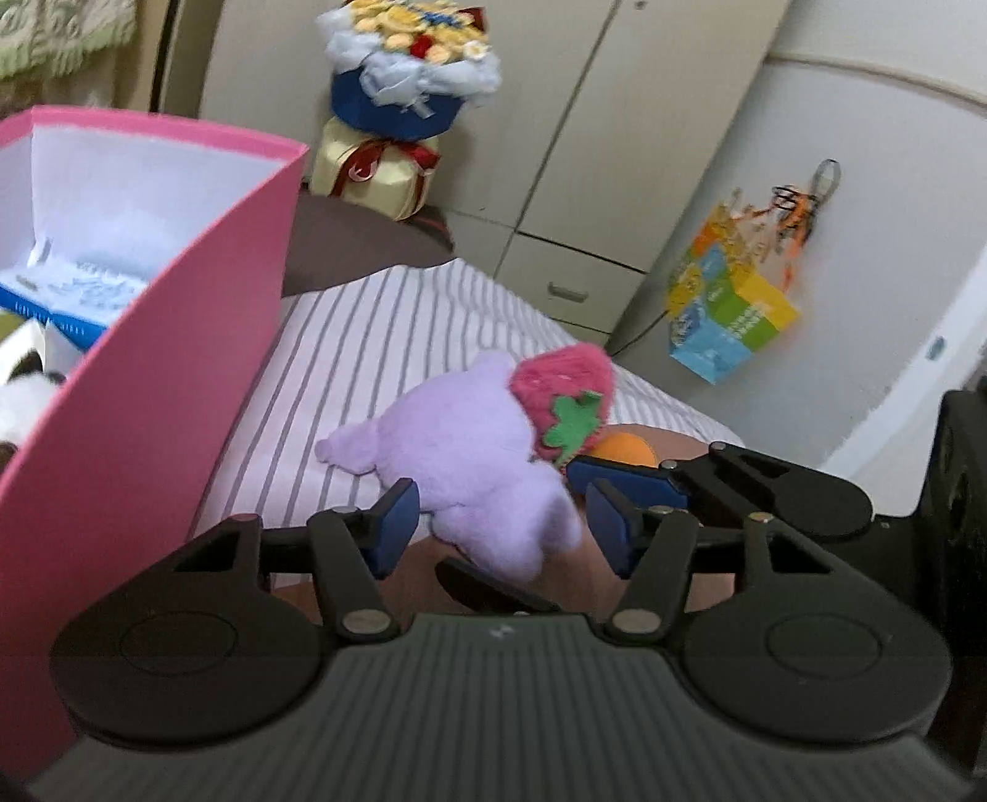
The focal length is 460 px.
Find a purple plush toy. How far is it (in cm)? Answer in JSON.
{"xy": [468, 456], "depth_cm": 18.6}
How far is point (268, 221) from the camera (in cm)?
15.9
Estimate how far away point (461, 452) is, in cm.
18.6
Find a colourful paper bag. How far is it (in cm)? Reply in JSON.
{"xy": [728, 314], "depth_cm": 61.4}
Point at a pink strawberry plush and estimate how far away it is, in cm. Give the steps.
Pixel: (565, 398)
Edge pixels: (549, 351), (590, 447)
Apparent size = sqrt((590 - 549)^2 + (447 - 351)^2) = 104 px
Physical size ≈ 5.6 cm
Depth = focal length * physical size / apparent size = 460 * 5.6 / 104 = 24.8 cm
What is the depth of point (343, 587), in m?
0.071
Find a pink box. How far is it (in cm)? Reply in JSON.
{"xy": [154, 383], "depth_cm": 9.4}
